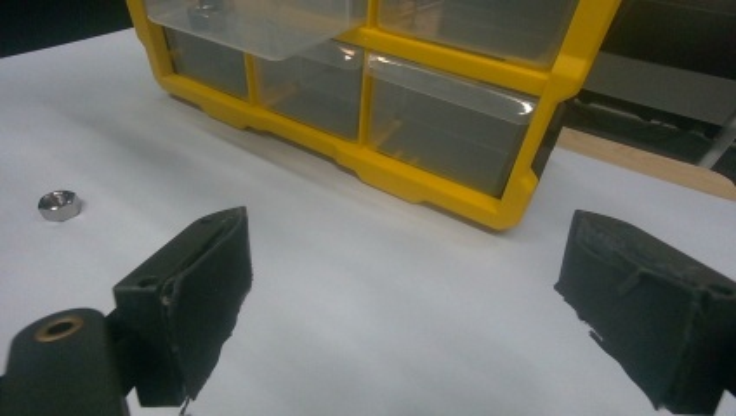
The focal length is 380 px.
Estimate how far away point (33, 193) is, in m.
0.285
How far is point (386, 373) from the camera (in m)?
0.200
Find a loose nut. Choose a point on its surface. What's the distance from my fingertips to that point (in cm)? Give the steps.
Where the fingertips would meet: at (397, 229), depth ≈ 11.2 cm
Loose nut: at (59, 205), depth ≈ 26.9 cm
Forward = object depth - fingertip depth = 26.9 - 11.2 = 15.7 cm
Right of the fingertips ≈ -23.0 cm
Down from the fingertips ≈ -0.8 cm
Total distance = √(forward² + right² + down²) = √(15.7² + (-23.0)² + (-0.8)²) = 27.9 cm
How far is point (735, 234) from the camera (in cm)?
30.0
